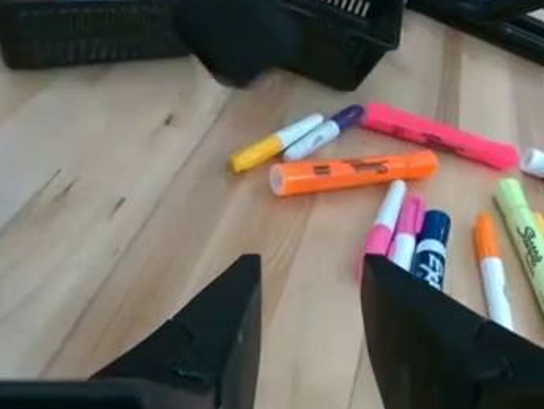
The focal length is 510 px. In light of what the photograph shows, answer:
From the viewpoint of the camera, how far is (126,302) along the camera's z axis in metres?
0.225

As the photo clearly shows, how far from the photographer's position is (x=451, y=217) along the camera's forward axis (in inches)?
12.85

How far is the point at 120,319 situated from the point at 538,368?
18.7 cm

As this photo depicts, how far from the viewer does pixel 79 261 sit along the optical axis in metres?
0.232

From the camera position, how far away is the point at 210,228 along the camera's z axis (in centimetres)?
26.7

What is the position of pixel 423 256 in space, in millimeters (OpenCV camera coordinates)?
(81, 28, 274)

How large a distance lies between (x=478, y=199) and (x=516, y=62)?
0.832 feet

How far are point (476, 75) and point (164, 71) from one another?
298mm

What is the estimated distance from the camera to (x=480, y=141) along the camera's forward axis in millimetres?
371

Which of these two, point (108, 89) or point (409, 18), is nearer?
point (108, 89)

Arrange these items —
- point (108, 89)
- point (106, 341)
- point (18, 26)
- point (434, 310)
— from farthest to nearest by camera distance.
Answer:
1. point (108, 89)
2. point (18, 26)
3. point (106, 341)
4. point (434, 310)

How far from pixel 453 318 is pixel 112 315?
0.175 metres

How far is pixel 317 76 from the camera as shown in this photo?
0.386 meters

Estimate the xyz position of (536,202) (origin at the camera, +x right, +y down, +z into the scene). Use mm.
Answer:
(188, -1, 363)

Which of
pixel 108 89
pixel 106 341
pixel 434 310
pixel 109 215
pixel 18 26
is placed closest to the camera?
pixel 434 310

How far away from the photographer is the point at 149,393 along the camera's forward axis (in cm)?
3.6

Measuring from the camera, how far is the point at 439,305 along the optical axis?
8.1 cm

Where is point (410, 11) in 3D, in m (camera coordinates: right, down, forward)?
(0.147, -0.204, 0.536)

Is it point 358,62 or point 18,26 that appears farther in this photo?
point 358,62

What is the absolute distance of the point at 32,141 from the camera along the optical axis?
27.1 cm

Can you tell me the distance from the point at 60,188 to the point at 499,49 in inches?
18.45

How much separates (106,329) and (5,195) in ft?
0.287
